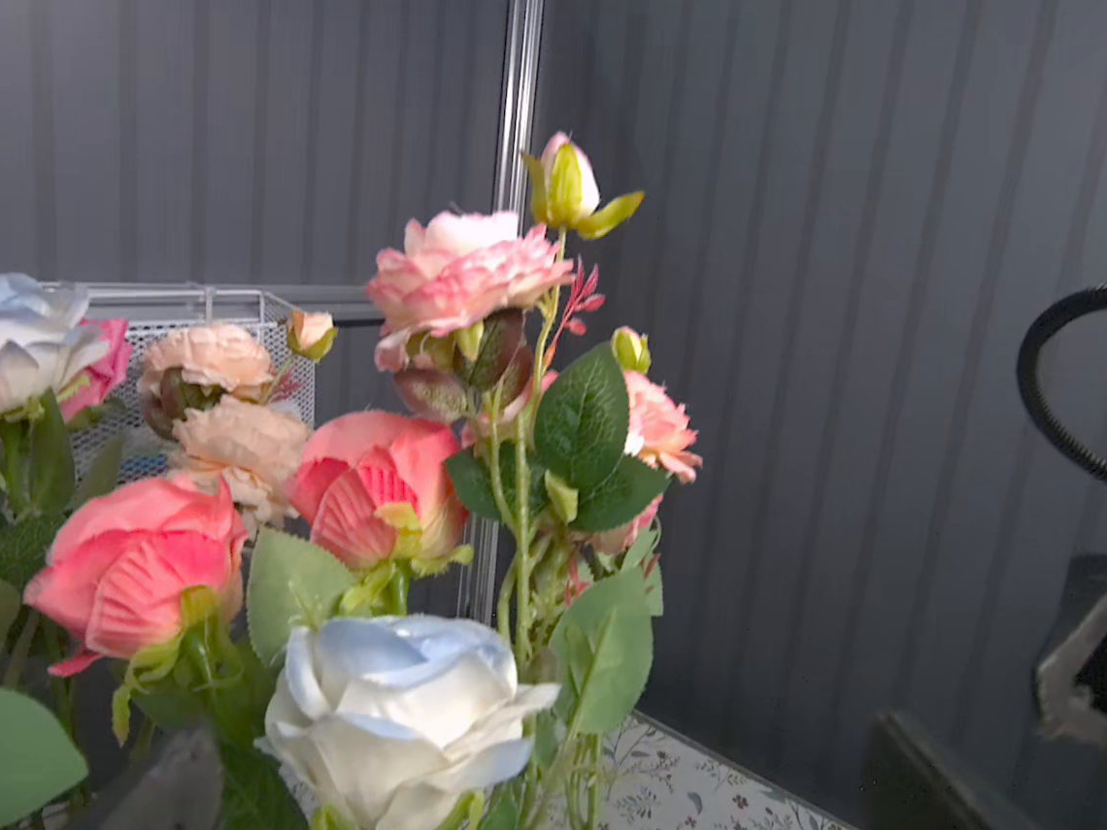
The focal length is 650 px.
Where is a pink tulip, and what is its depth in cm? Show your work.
Position in the image: (375, 458)
Edge pixels: (292, 497), (449, 481)
Size in pixels = √((449 − 292)² + (497 − 481)²) = 158 px
Physical size ≈ 6.5 cm
Depth = focal length × physical size ÷ size in pixels = 650 × 6.5 ÷ 158 = 26.7 cm
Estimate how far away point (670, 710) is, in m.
0.860
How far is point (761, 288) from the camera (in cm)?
73.3
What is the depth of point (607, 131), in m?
0.817
